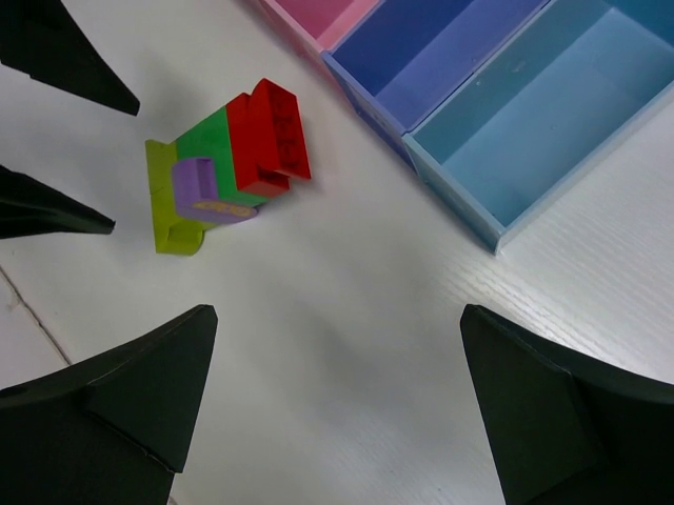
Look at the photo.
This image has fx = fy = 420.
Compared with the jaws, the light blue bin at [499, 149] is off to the right.
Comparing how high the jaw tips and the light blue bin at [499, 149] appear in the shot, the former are lower.
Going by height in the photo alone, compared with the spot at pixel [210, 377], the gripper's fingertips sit higher.
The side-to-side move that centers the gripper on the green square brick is 3.6 in left.
